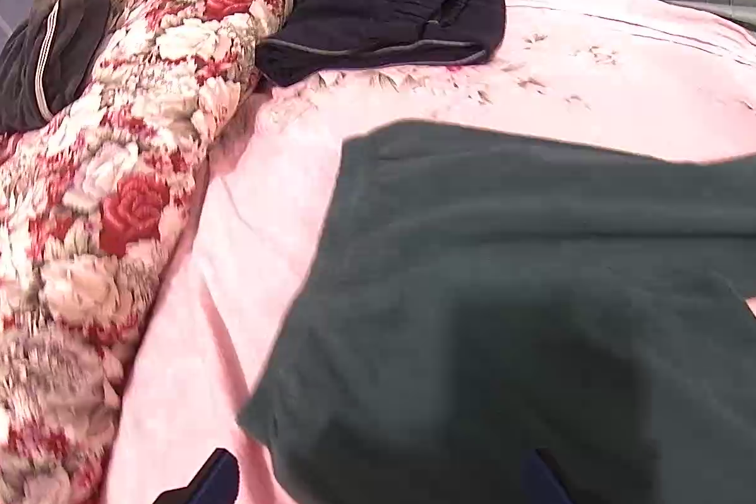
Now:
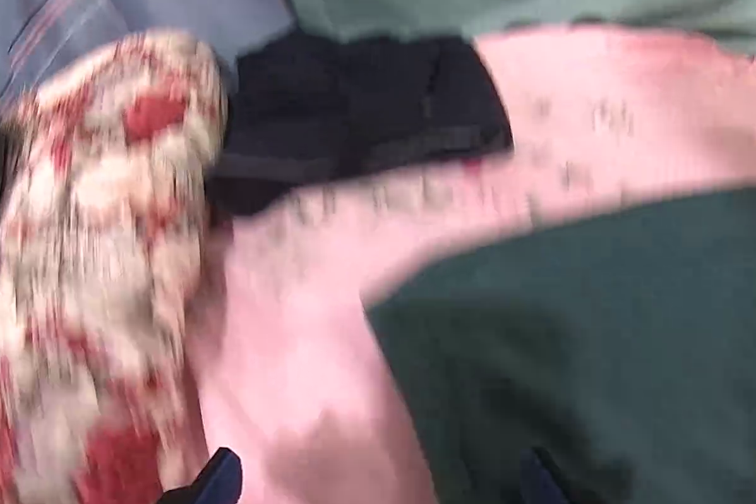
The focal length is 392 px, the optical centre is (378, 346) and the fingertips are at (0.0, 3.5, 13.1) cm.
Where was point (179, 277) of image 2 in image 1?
[217, 101]
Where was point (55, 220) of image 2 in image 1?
[140, 59]
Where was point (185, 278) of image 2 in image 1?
[222, 103]
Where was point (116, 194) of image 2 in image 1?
[187, 48]
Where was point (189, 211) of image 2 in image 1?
[238, 64]
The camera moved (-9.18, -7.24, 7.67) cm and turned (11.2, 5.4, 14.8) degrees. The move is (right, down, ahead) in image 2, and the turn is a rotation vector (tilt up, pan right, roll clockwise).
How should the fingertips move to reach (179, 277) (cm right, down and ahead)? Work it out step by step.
In image 1: (217, 101)
Lens distortion: too large to triangulate
Depth ≈ 24.5 cm
Right of the camera ≈ -13.9 cm
Down from the camera ≈ -4.8 cm
From the fingertips = (right, down, depth) − fingertips = (-13.9, -4.8, 24.5) − (0.0, 3.5, 13.1) = (-13.9, -8.3, 11.4) cm
Between the fingers? no
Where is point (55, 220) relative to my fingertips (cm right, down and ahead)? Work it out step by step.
In image 1: (140, 59)
Lens distortion: too large to triangulate
Depth ≈ 18.2 cm
Right of the camera ≈ -21.4 cm
Down from the camera ≈ -8.3 cm
From the fingertips = (right, down, depth) − fingertips = (-21.4, -8.3, 18.2) − (0.0, 3.5, 13.1) = (-21.4, -11.8, 5.1) cm
Between the fingers? no
